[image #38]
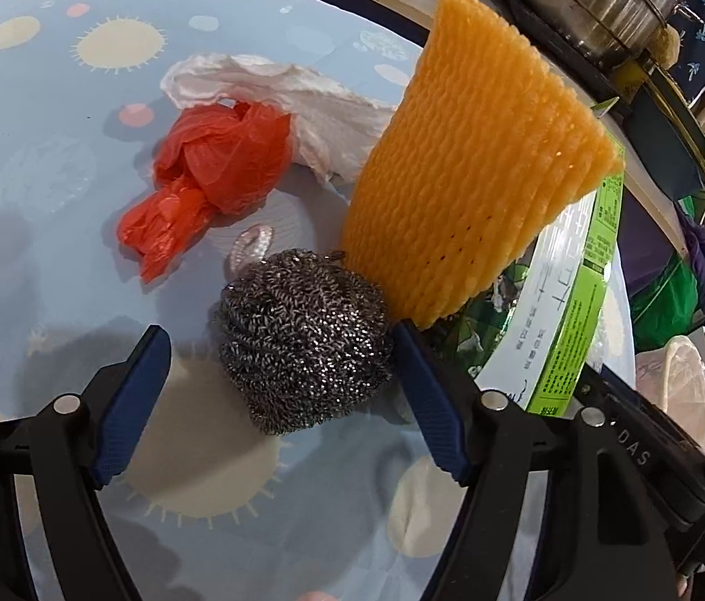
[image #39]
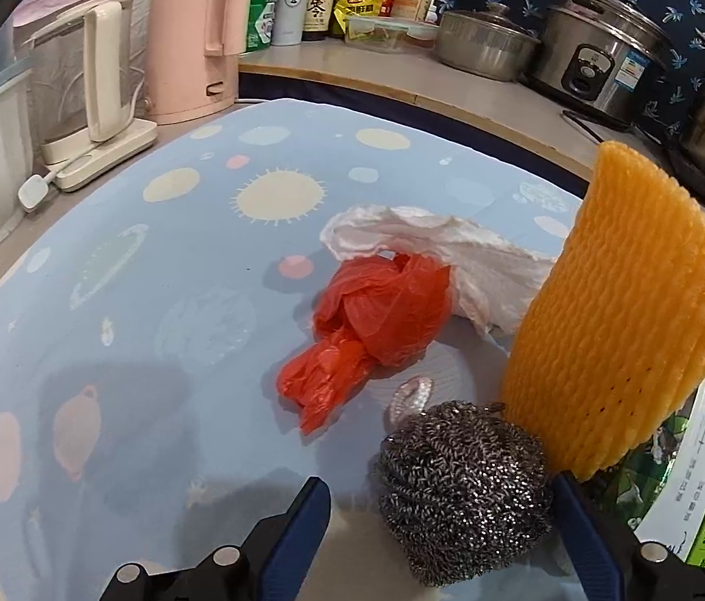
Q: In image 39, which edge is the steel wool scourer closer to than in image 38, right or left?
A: Right
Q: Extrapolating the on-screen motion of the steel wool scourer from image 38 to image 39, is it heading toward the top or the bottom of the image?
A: The bottom
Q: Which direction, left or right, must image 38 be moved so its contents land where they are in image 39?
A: Right
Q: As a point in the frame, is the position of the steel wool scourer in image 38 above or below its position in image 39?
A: Above
